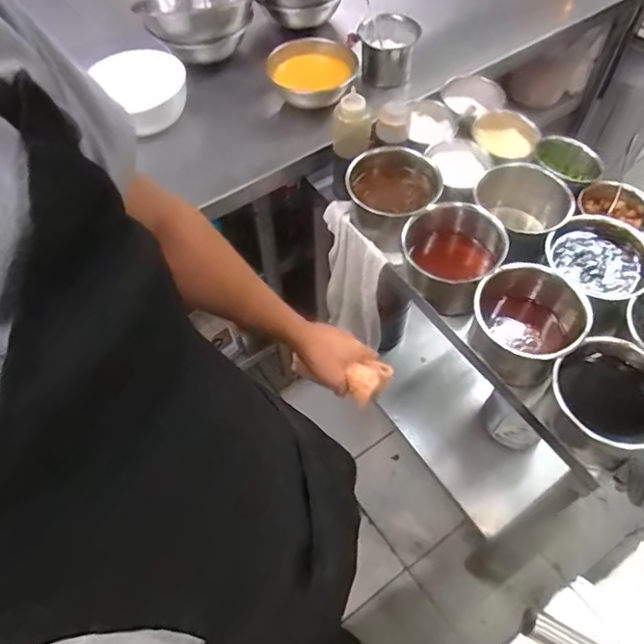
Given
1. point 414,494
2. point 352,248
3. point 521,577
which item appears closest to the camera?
point 352,248

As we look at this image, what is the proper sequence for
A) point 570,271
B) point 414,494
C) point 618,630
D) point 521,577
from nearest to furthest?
point 618,630, point 570,271, point 521,577, point 414,494

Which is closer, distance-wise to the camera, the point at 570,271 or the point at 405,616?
the point at 570,271

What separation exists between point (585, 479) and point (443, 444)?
626mm

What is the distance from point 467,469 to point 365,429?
0.858 feet

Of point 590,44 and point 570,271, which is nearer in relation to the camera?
point 570,271

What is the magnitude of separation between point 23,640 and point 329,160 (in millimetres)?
947

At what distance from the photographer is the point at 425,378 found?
57.68 inches

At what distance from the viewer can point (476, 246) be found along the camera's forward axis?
0.928 m

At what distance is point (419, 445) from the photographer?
1.379 meters

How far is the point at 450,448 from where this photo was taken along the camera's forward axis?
4.469 feet

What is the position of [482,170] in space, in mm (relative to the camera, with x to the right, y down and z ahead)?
(278, -263, 971)

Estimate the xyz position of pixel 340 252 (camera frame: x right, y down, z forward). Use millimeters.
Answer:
(35, -130, 1046)

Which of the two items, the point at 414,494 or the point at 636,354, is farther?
the point at 414,494

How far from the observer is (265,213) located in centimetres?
110.0

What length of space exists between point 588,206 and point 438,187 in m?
0.262

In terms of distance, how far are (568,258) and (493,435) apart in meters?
0.622

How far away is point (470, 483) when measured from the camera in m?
1.311

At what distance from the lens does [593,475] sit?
2.457 feet

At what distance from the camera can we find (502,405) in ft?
4.090

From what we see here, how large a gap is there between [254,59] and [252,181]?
32.3 centimetres

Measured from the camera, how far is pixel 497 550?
1.373m

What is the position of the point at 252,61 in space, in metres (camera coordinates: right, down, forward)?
(-0.148, -0.553, 1.190)
